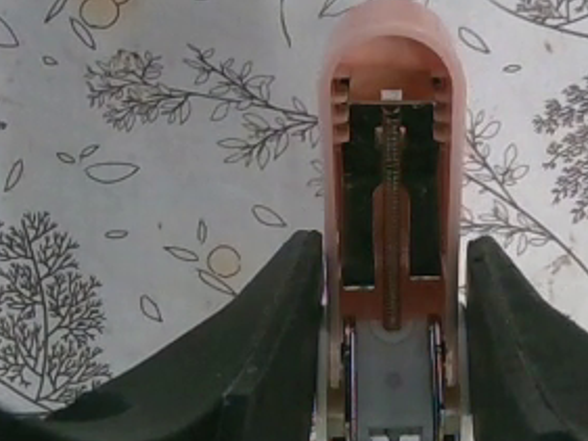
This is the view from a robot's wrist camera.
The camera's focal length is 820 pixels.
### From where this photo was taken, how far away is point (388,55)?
118 mm.

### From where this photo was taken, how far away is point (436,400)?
122 mm.

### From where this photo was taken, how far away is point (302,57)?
186 mm.

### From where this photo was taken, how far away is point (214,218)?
189 mm.

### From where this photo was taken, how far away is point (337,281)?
129 mm.

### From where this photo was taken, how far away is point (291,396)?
95 mm.

